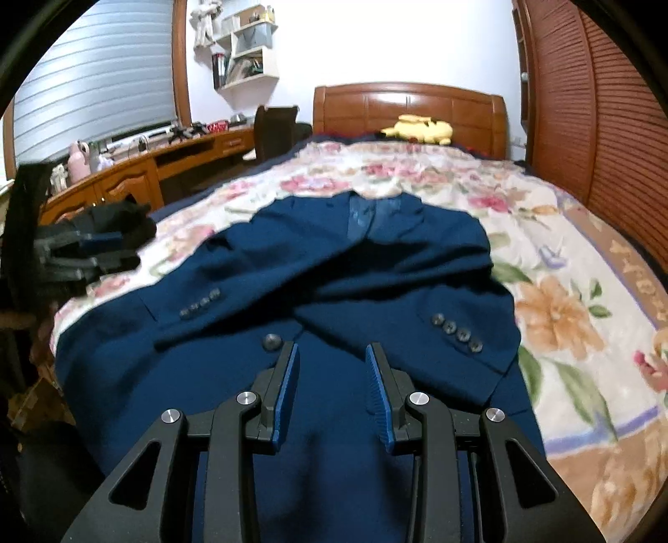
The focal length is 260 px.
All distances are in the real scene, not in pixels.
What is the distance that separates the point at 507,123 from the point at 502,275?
67.32 inches

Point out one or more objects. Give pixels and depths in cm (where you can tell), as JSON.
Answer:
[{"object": "wooden desk", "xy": [138, 171], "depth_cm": 92.6}, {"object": "flowered bedspread", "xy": [560, 267]}, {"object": "wooden headboard", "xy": [409, 105], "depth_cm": 136.1}, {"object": "dark chair", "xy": [276, 130], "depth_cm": 128.4}, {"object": "navy blue suit jacket", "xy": [359, 267], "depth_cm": 26.9}]

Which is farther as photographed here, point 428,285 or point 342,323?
point 428,285

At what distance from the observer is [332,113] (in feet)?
5.155

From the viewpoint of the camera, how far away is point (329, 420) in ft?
0.482

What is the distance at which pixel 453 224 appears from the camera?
1.298 ft

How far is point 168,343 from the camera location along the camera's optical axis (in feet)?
0.666

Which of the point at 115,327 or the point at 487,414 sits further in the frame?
the point at 115,327

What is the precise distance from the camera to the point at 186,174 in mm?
1283

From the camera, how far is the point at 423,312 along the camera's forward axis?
219 mm

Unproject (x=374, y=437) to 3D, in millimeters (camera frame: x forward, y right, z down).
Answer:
(137, 26, 93)

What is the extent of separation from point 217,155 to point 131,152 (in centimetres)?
59.6

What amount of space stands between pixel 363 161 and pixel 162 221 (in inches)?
33.33

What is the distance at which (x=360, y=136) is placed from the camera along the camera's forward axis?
1.443m

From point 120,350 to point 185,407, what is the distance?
0.121 metres

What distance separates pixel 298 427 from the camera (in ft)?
0.473

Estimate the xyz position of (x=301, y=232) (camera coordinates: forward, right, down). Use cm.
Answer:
(41.8, -4.8, -8.3)

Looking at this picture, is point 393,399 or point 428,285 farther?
point 428,285
